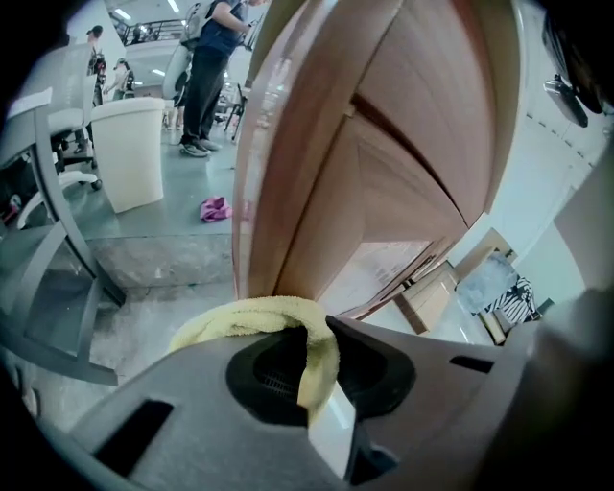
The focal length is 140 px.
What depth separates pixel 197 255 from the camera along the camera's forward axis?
0.45 meters

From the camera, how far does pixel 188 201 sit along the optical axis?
0.52 meters

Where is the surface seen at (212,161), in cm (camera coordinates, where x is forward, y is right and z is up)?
(92.1, -78.1, 66.7)

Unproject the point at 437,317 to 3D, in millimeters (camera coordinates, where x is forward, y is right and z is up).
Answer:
(833, 961, -549)

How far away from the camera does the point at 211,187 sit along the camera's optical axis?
659 millimetres

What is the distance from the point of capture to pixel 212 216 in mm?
487

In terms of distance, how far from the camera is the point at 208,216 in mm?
478

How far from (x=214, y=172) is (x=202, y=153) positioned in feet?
1.41

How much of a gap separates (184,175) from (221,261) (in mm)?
629

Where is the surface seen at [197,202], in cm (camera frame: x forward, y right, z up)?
(53.4, -50.8, 19.2)

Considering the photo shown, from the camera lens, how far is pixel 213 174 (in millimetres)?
771

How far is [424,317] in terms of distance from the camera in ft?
2.60

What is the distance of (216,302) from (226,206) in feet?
1.28

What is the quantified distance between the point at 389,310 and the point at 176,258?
3.845 feet

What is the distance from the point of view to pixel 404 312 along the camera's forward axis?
2.846 ft

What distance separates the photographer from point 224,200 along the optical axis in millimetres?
500
